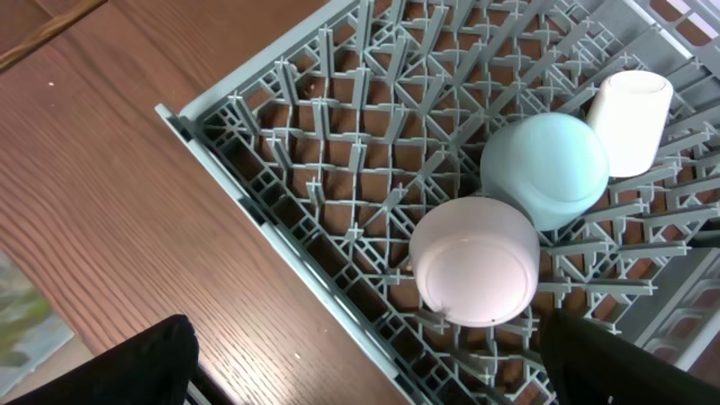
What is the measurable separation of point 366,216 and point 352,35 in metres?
0.216

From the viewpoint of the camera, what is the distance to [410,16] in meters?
0.452

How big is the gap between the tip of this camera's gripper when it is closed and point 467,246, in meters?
0.214

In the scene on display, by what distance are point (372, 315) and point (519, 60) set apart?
1.129ft

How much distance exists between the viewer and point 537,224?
35.3cm

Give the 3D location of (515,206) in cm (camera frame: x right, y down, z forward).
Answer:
(14.3, 0.3, 34.2)

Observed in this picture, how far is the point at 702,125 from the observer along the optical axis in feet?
1.408

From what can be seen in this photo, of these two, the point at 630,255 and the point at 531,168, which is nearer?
the point at 531,168

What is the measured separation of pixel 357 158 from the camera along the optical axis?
1.304 feet

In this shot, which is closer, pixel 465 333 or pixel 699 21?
pixel 465 333

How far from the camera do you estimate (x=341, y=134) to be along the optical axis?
0.405 m

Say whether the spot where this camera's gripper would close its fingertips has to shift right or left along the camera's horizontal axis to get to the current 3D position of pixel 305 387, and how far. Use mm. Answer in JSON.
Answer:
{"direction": "left", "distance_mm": 58}

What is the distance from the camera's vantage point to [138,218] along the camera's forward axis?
1.275 feet

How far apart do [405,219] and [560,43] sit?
294 mm

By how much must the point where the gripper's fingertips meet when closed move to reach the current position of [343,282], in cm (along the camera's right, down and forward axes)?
(-1.9, 4.8, 28.1)

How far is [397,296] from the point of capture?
1.237 ft

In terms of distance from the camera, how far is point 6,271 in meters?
0.370

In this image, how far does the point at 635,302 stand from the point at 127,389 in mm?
474

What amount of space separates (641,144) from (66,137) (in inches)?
23.64

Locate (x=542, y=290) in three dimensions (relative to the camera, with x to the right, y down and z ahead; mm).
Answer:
(194, 94, 393)

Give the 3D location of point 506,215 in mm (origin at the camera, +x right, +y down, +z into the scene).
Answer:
(121, 10, 309)

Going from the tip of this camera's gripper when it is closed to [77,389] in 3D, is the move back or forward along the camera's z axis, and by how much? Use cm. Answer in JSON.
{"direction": "back", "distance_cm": 3.4}

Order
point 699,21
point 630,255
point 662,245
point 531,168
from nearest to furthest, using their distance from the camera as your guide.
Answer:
1. point 531,168
2. point 662,245
3. point 630,255
4. point 699,21

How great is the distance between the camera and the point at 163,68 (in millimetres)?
423

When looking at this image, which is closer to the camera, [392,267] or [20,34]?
[392,267]

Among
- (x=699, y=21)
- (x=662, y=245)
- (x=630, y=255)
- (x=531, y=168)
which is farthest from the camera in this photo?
(x=699, y=21)

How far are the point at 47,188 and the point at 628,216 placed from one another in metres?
0.646
